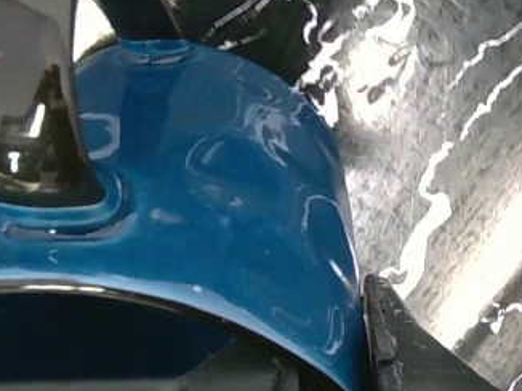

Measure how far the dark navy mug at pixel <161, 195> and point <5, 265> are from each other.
0.9in

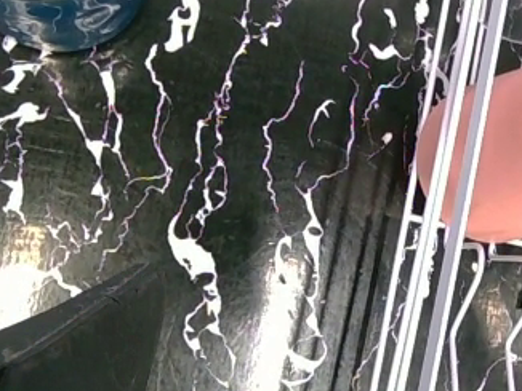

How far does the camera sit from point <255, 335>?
12.7in

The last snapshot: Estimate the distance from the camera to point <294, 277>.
12.9in

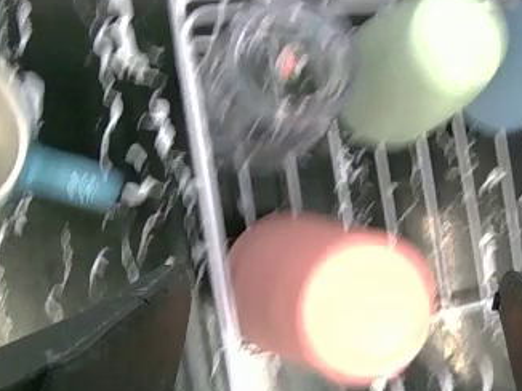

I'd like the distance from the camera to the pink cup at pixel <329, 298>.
9.8in

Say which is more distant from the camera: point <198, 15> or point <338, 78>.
point <198, 15>

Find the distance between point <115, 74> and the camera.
15.1in

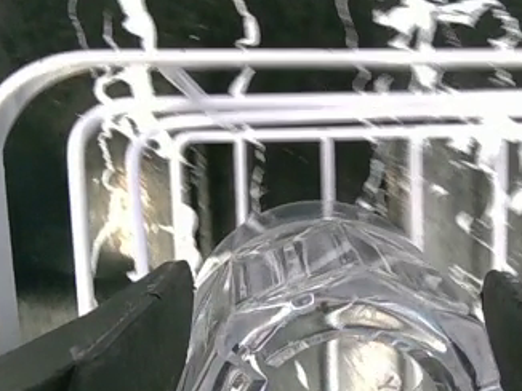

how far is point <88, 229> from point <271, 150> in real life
2.8in

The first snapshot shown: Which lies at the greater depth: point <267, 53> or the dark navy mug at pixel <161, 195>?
point <267, 53>

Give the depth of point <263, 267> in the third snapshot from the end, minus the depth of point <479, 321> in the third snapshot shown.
-4.1in

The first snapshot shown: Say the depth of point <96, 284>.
3.2in

